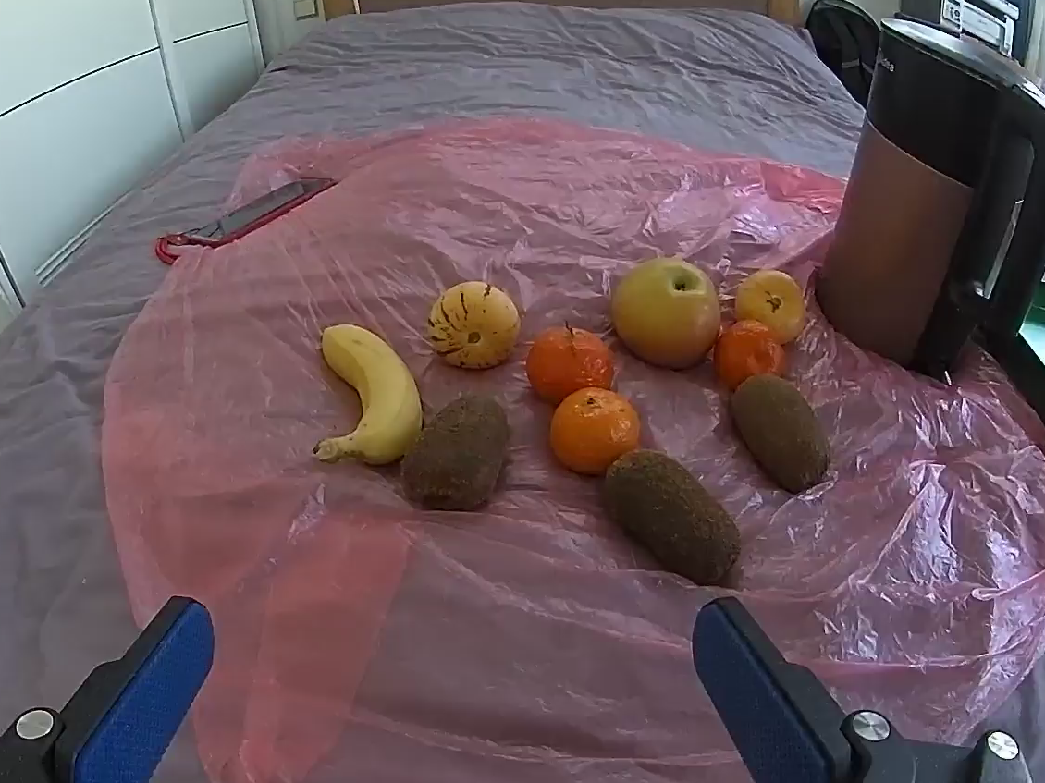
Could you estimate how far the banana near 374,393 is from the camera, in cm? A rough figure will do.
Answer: about 30 cm
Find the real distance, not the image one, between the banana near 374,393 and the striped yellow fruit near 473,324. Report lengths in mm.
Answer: about 69 mm
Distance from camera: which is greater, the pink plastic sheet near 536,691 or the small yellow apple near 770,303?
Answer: the small yellow apple
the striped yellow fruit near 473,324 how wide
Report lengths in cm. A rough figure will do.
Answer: about 5 cm
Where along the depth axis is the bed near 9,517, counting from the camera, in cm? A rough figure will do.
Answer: about 27 cm
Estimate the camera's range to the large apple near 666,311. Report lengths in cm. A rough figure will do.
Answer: about 30 cm
